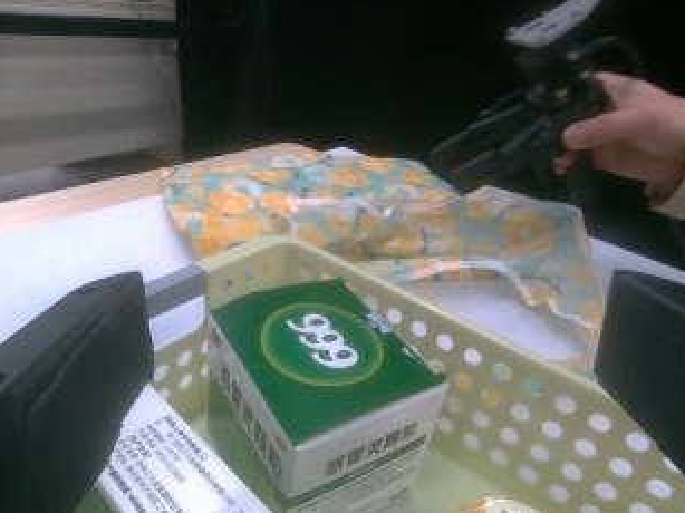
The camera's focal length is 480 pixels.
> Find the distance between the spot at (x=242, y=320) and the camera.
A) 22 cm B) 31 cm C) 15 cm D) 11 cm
A)
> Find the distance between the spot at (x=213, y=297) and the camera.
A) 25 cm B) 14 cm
A)
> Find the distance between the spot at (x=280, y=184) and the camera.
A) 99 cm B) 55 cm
B)
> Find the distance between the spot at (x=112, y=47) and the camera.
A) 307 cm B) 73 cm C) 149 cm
C)
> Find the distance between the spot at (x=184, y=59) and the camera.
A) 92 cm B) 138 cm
B)
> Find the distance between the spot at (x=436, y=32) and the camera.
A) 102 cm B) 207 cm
A)
